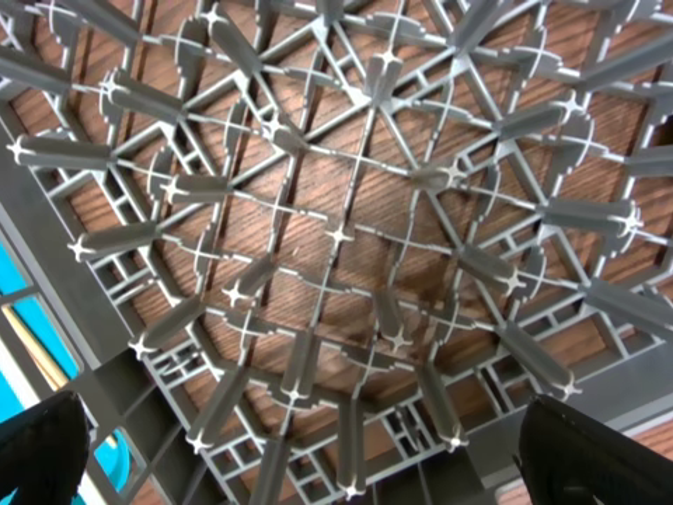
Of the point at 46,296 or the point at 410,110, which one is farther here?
the point at 410,110

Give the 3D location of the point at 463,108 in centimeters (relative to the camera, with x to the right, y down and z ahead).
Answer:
(7.2, -8.2, 26.4)

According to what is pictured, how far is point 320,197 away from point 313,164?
0.020 m

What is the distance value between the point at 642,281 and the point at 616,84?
112mm

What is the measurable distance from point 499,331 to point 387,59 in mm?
168

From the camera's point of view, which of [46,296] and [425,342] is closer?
[46,296]

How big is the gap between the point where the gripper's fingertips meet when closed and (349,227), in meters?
0.186

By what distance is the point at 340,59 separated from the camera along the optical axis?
261 mm

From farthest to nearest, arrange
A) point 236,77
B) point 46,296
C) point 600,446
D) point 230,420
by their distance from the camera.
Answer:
1. point 230,420
2. point 236,77
3. point 46,296
4. point 600,446

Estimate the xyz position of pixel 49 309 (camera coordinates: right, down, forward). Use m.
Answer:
(-0.150, 0.030, 0.226)

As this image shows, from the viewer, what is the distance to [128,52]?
261 mm

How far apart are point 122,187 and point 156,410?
5.44 inches

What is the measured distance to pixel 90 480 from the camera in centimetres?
18.8

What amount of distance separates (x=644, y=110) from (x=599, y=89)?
3.8 centimetres

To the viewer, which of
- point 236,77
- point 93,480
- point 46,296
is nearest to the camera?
point 93,480

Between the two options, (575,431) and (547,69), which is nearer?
(575,431)

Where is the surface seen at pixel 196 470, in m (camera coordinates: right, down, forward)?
(-0.089, 0.140, 0.284)

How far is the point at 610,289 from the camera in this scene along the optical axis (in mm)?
251

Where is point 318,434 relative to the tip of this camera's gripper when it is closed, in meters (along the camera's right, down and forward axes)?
(-0.004, 0.083, 0.198)

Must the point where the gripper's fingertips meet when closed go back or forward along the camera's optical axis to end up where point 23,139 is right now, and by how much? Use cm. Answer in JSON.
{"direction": "forward", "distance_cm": 9.5}

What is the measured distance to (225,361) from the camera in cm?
28.2

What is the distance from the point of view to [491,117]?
10.30 inches

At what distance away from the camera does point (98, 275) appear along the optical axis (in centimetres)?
27.1

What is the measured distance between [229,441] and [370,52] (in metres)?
0.253

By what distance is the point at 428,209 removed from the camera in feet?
0.894

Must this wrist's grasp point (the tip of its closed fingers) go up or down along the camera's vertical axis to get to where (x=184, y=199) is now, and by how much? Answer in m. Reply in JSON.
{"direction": "up", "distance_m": 0.060}

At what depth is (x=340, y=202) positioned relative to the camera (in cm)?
27.4
